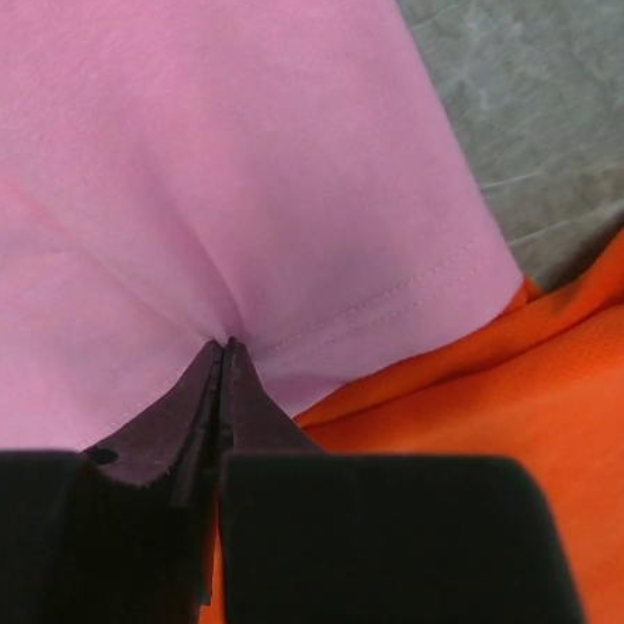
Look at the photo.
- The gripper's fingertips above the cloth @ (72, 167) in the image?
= no
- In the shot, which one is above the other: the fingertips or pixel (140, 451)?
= the fingertips
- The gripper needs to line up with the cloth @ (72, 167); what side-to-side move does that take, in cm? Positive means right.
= -3.2
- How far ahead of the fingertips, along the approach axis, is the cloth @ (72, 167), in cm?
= 1.5
